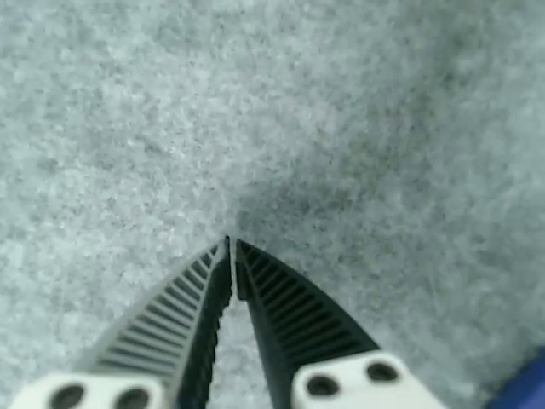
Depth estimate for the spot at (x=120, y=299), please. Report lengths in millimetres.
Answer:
It's 125 millimetres away.
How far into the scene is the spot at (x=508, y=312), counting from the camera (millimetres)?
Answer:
Around 124 millimetres.
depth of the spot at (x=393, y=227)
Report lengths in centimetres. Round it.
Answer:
I'd say 12 centimetres.
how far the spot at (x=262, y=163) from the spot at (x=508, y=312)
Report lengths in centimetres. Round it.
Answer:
Roughly 9 centimetres in a straight line.
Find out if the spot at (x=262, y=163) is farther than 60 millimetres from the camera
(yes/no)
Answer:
Yes
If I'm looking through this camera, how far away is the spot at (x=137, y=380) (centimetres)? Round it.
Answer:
Its depth is about 7 centimetres.
